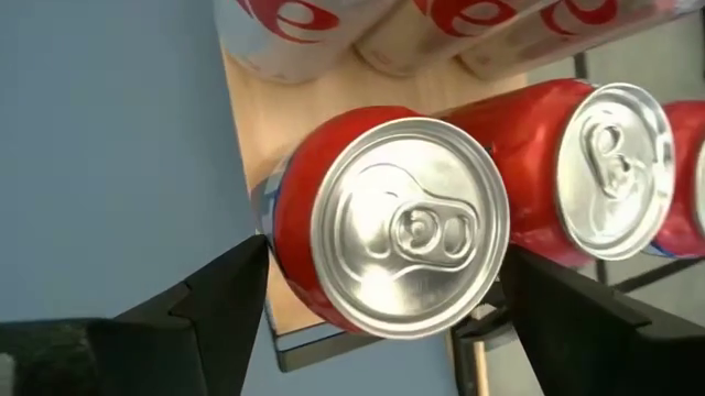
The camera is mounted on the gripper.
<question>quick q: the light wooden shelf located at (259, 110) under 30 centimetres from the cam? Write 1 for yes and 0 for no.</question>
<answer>1</answer>
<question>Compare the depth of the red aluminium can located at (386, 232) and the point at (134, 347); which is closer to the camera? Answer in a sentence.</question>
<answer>Looking at the red aluminium can located at (386, 232) and the point at (134, 347), the camera sits closer to the point at (134, 347).</answer>
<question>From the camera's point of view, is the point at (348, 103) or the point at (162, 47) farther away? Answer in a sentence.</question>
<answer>Between the point at (162, 47) and the point at (348, 103), the object deeper in the scene is the point at (162, 47).</answer>
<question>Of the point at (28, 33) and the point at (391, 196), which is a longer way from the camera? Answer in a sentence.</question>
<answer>In terms of distance to the camera, between the point at (28, 33) and the point at (391, 196) the larger belongs to the point at (28, 33).</answer>
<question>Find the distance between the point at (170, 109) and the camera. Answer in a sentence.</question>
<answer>The picture puts the point at (170, 109) at a depth of 29.4 centimetres.</answer>
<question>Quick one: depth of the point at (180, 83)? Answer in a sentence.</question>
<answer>The distance from the camera to the point at (180, 83) is 29.6 centimetres.</answer>
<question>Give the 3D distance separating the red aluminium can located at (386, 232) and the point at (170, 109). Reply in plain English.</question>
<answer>Straight-line distance, the red aluminium can located at (386, 232) to the point at (170, 109): 27.6 centimetres.</answer>
